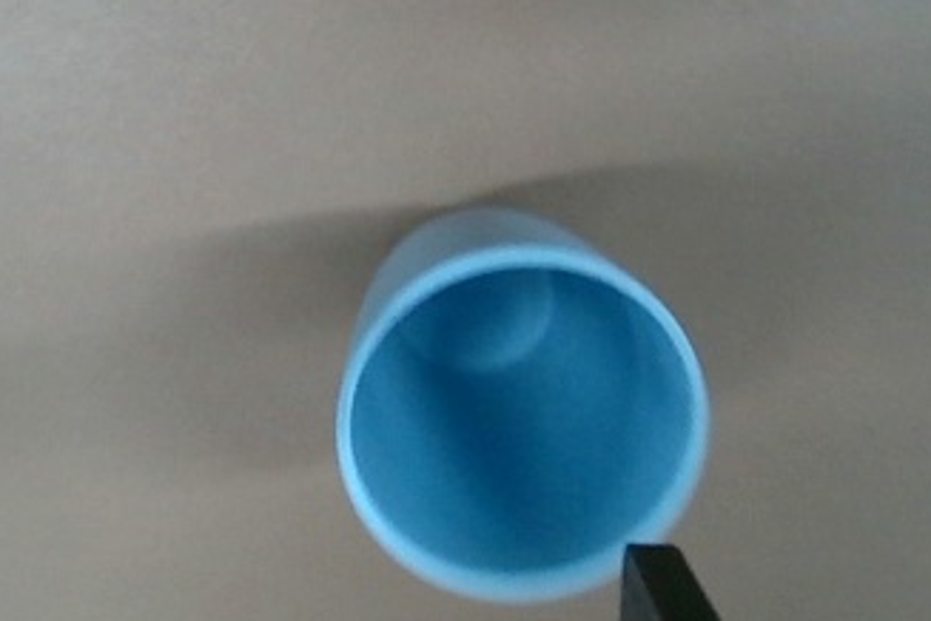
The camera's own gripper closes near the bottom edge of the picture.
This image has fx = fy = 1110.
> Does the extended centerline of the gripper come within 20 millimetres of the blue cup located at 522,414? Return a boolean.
false
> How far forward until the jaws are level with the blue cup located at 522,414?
About 142 millimetres, forward only.
